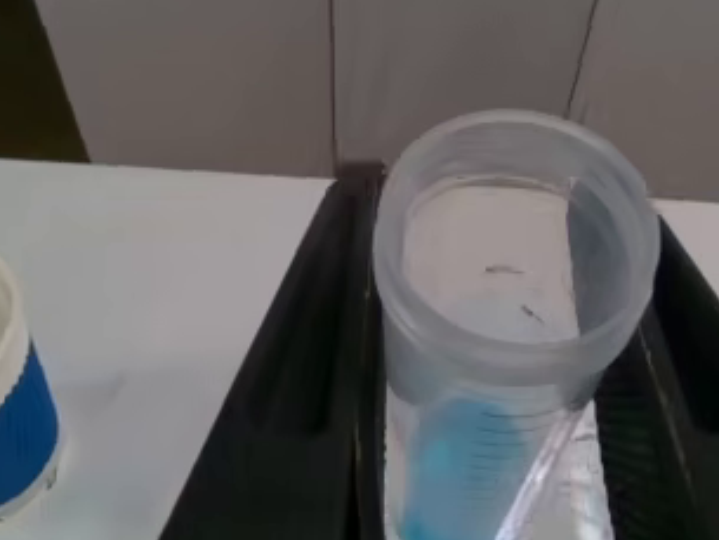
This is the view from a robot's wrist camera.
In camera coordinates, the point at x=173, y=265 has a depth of 38 centimetres.
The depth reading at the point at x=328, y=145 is 133 centimetres.
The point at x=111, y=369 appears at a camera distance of 34 centimetres.
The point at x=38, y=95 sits 163 centimetres from the camera.
